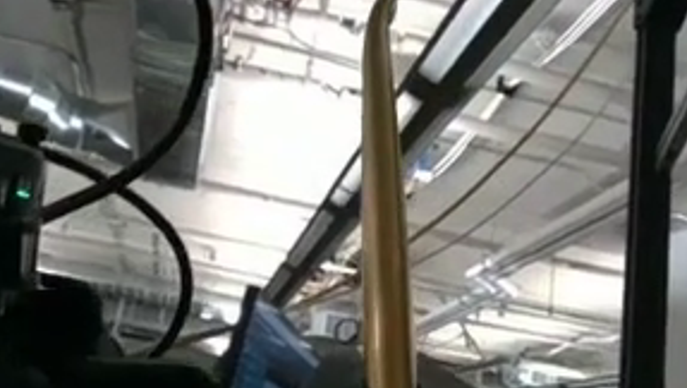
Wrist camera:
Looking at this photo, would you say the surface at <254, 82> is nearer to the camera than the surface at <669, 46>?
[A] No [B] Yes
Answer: [A]
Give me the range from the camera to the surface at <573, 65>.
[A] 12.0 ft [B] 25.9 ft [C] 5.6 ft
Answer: [A]
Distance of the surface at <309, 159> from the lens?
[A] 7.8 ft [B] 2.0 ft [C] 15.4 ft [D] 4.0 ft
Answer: [C]
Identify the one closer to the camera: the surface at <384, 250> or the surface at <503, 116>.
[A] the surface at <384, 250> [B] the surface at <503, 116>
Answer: [A]
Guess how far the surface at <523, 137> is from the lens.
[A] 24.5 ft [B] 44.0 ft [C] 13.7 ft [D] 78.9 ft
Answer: [C]
